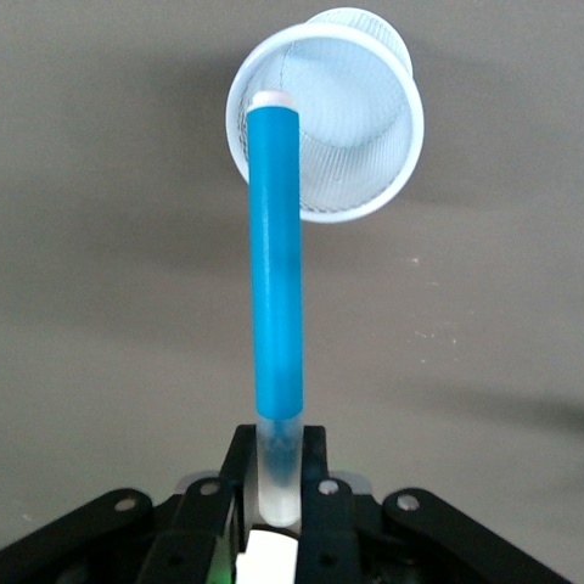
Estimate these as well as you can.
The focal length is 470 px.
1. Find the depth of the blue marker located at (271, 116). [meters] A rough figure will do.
About 0.12 meters.
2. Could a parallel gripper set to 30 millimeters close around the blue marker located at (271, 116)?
Yes.
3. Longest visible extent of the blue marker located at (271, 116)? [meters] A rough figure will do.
About 0.13 meters.
